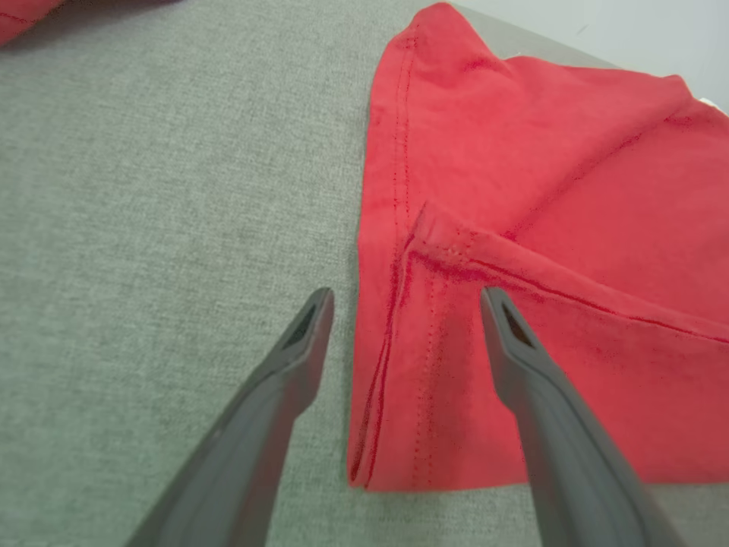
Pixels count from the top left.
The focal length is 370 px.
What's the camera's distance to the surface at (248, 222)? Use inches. around 4.8 inches
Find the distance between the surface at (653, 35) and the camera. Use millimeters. around 477 millimeters
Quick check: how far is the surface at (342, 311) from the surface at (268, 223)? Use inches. around 1.5 inches
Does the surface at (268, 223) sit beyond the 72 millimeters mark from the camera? yes
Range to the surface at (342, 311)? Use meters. around 0.117 meters
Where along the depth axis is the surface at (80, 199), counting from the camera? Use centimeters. around 11.6 centimeters
